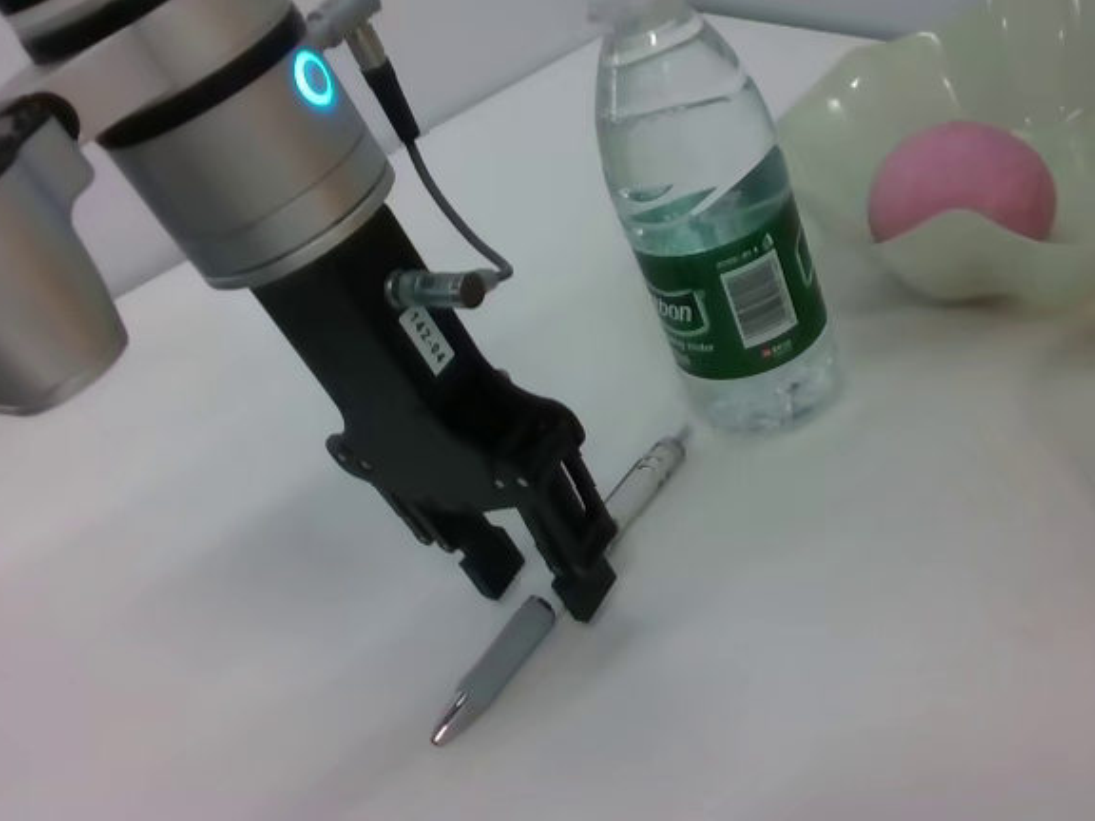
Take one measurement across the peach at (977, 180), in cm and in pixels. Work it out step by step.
True size ≈ 6.5 cm
Edge pixels: (873, 182), (1053, 180)
Size in pixels = √((1053 - 873)² + (182 - 180)²) = 180 px
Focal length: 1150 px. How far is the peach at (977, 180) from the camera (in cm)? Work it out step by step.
Depth = focal length · true size / size in pixels = 1150 · 6.5 / 180 = 41.5 cm
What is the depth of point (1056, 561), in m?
0.335
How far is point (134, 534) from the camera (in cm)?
53.2
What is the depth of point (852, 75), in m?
0.532
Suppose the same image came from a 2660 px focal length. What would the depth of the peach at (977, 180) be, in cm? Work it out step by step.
Depth = focal length · true size / size in pixels = 2660 · 6.5 / 180 = 96.1 cm
